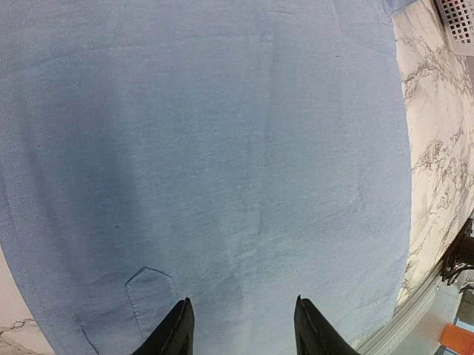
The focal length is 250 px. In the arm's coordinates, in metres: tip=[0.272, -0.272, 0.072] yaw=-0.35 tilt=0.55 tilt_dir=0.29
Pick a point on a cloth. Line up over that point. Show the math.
Cloth: pixel (206, 151)
Going straight down, the gripper lands at: (200, 258)
Gap right in the picture ≈ 0.007 m
Gap up in the picture ≈ 0.065 m
Picture right, in the arm's axes = (cos(yaw), sin(yaw)) = (cos(-0.35), sin(-0.35)) = (0.939, -0.343)
Picture up, in the arm's axes = (-sin(yaw), cos(yaw)) = (0.343, 0.939)
Move = gap right × picture right + gap up × picture up = 0.007 × (0.939, -0.343) + 0.065 × (0.343, 0.939) = (0.029, 0.059) m
New position = tip + move = (0.272, -0.272) + (0.029, 0.059) = (0.301, -0.213) m
Length of the move = √(0.029² + 0.059²) = 0.066 m
Already lined up (within 0.02 m)? 0.066 ≥ 0.02, so no
